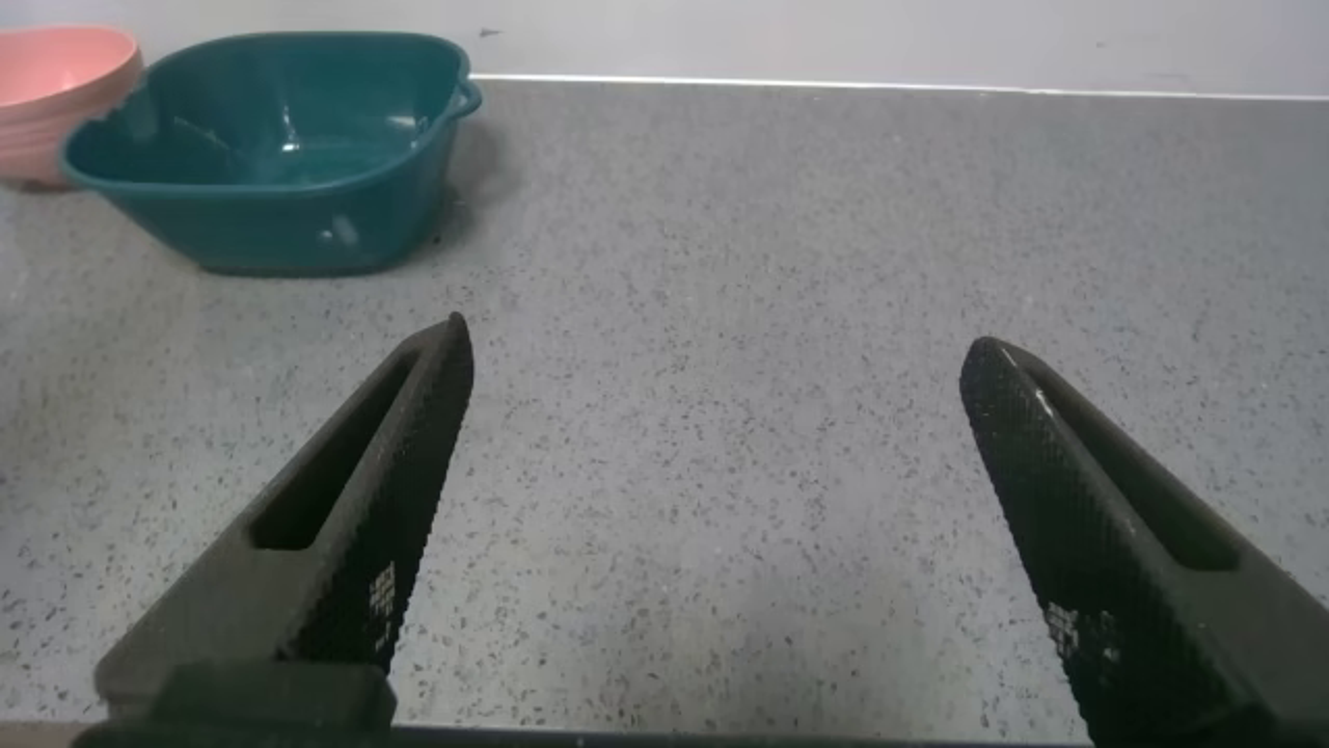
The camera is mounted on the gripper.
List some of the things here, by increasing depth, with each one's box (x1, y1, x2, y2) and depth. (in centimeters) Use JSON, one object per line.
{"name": "teal plastic basin", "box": [60, 33, 482, 274], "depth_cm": 49.6}
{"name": "pink bowl", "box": [0, 27, 143, 183], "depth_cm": 50.8}

